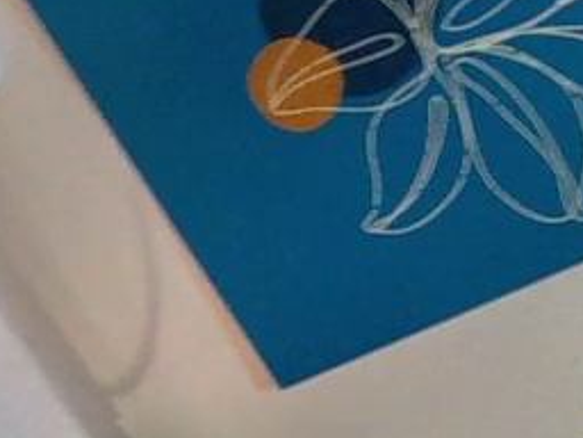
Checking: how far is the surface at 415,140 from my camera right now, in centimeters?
~58.7 cm
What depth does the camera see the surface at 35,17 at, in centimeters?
~61.9 cm
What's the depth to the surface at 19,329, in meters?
~0.645 m
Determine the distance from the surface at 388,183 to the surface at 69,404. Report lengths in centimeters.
~28.9 cm
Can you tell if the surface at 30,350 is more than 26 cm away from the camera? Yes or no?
Yes
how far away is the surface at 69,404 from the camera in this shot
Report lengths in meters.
~0.663 m
